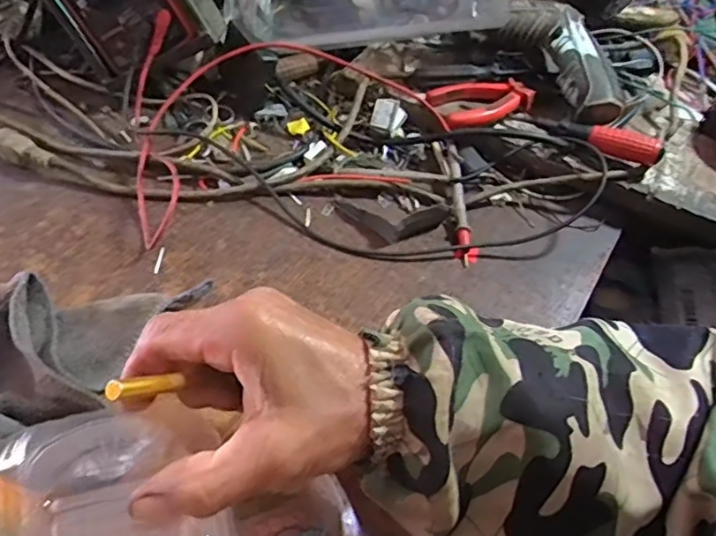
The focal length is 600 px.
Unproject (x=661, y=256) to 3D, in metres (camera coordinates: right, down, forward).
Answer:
(0.338, -0.013, 0.653)

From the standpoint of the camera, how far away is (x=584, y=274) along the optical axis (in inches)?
18.28

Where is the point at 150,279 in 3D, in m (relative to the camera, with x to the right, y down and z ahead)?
(-0.144, 0.008, 0.427)

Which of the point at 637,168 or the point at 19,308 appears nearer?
the point at 19,308

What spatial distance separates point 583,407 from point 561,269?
19.0cm

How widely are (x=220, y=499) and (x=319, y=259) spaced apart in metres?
0.23

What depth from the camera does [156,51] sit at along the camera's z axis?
19.85 inches

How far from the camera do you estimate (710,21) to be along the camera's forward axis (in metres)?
0.66

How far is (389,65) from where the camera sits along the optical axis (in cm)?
58.1

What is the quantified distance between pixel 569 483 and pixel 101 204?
1.258ft

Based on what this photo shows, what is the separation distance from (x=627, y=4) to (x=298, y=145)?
0.37 m

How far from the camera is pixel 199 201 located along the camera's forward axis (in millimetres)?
480

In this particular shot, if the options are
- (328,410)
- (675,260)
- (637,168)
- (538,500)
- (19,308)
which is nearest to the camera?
(328,410)

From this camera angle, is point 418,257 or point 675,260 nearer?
point 418,257

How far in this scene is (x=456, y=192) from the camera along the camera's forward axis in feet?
1.60

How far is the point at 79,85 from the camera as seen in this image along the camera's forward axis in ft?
1.81

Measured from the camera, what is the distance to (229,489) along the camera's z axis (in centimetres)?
24.2

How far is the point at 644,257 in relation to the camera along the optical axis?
2.157 ft

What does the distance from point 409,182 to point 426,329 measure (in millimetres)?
235

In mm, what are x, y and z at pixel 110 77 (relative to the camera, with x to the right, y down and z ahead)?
(-209, -162, 522)

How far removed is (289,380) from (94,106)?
395mm

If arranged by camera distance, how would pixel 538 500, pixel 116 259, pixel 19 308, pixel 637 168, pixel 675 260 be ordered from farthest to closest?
pixel 675 260 > pixel 637 168 > pixel 116 259 > pixel 19 308 > pixel 538 500
